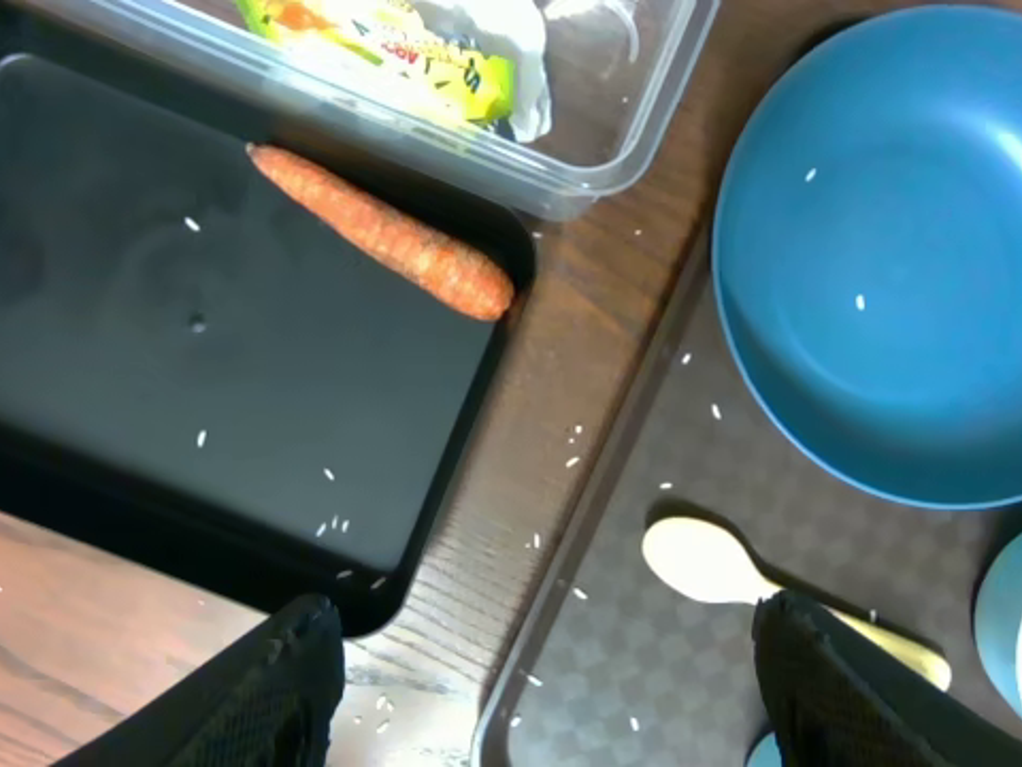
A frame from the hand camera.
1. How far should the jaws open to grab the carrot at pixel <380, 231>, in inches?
0.9 in
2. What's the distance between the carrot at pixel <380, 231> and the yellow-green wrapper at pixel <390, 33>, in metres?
0.076 m
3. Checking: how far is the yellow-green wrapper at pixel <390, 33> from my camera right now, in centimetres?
25.5 cm
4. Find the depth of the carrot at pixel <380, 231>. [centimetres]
29.2 cm
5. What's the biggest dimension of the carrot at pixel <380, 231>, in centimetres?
13.4 cm
